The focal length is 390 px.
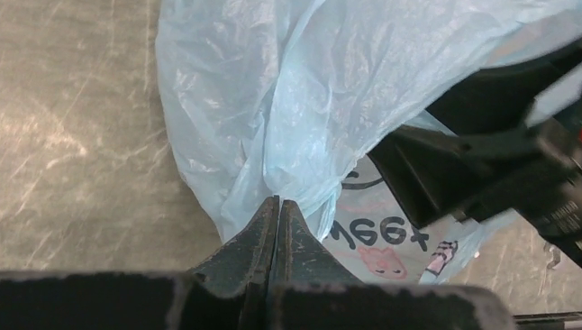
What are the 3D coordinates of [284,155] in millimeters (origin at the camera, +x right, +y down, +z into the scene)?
(-3, -5, 204)

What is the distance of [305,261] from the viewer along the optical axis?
0.09m

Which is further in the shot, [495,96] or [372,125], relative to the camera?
[495,96]

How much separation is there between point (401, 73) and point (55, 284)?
0.22 meters

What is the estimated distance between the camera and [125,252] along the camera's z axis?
10.41 inches

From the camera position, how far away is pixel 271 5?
0.24 meters

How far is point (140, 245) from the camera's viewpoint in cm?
27.0

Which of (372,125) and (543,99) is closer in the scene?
(372,125)

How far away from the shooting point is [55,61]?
24.8 cm

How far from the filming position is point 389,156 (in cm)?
24.1

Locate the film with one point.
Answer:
[297, 77]

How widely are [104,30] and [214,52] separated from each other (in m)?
0.08

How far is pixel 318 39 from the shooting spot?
0.754 ft

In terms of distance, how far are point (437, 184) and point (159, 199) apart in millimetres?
186

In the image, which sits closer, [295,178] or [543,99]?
[295,178]

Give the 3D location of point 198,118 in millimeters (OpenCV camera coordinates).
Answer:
(-58, -29, 245)

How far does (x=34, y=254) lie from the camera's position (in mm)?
240

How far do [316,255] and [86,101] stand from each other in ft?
0.74
